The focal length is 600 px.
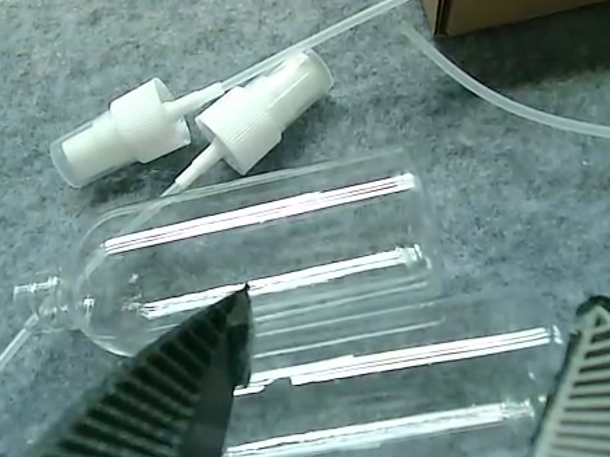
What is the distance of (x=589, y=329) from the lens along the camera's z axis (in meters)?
0.114

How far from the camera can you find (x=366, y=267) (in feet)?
0.587

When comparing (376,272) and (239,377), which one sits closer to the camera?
(239,377)

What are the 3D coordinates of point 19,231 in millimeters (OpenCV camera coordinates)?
(-94, 1, 195)

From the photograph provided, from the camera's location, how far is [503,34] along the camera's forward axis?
199mm

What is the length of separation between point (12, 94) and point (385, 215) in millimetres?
141

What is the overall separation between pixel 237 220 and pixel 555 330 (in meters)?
0.094

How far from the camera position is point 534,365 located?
0.546 ft

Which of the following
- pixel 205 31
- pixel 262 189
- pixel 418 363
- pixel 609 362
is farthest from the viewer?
pixel 205 31

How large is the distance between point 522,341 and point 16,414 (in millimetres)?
146

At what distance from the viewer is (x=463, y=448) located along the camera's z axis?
161mm

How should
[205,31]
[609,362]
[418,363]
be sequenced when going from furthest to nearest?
1. [205,31]
2. [418,363]
3. [609,362]

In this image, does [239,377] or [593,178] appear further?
[593,178]

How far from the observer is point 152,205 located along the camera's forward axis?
0.629ft

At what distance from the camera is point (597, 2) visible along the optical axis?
19.6cm

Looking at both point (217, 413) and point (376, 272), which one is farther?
point (376, 272)

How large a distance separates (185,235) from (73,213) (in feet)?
0.133

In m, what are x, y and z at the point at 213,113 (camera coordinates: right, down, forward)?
(-0.027, -0.034, 0.178)

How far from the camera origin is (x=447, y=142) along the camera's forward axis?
189 mm

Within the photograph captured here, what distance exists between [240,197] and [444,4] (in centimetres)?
8.5

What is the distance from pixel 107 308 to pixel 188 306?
0.084 feet

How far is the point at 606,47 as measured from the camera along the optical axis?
194 mm

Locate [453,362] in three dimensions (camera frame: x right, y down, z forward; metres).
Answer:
(0.040, 0.036, 0.168)
